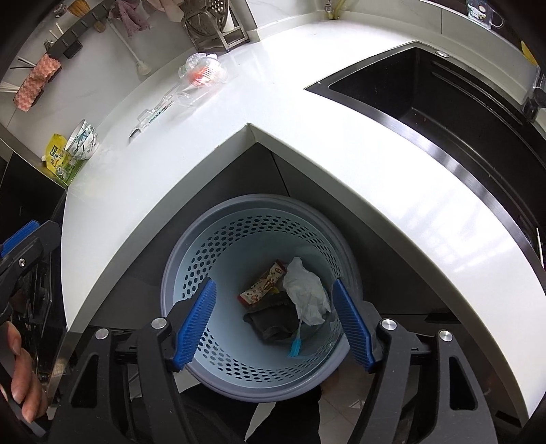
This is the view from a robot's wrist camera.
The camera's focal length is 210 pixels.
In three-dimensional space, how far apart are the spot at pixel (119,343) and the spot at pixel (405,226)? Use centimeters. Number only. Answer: 19.5
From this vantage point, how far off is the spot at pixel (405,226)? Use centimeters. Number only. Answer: 14.3
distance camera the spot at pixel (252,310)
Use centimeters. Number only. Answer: 43.5
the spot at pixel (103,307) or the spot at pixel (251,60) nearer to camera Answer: spot at pixel (103,307)
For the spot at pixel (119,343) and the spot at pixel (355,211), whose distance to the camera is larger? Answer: spot at pixel (355,211)
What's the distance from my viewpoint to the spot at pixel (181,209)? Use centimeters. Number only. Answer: 26.7
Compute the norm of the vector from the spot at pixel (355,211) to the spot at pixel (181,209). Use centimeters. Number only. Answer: 21.9
